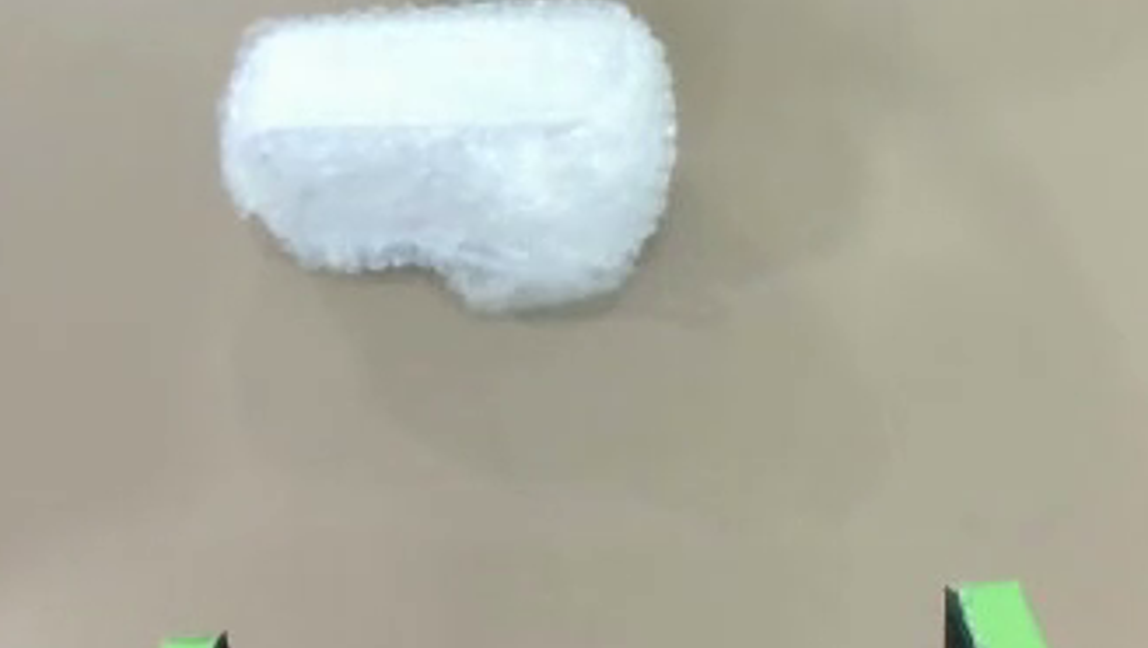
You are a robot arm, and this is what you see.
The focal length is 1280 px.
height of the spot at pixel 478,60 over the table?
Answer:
~0.084 m
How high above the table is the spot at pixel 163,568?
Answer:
~0.000 m
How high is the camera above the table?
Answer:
~0.439 m
